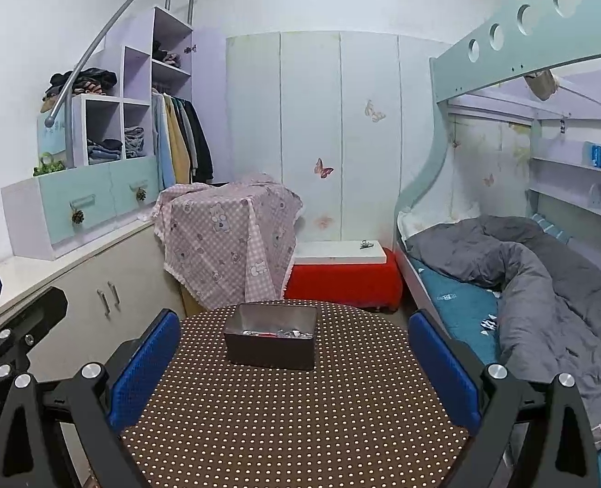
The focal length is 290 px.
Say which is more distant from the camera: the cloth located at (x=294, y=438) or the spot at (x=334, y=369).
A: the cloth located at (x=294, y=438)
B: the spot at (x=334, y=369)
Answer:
B
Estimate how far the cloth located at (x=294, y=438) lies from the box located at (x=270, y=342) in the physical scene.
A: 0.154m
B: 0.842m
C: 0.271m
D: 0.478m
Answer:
A
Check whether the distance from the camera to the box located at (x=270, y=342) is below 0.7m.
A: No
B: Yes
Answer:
B
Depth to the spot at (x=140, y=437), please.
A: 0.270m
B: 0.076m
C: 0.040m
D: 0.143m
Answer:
A
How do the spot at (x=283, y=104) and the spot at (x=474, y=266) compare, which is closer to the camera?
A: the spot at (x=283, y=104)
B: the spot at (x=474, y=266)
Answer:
B
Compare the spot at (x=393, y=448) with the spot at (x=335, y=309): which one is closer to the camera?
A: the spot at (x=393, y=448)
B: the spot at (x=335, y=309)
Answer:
A
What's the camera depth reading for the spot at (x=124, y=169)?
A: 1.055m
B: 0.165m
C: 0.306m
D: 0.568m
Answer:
A
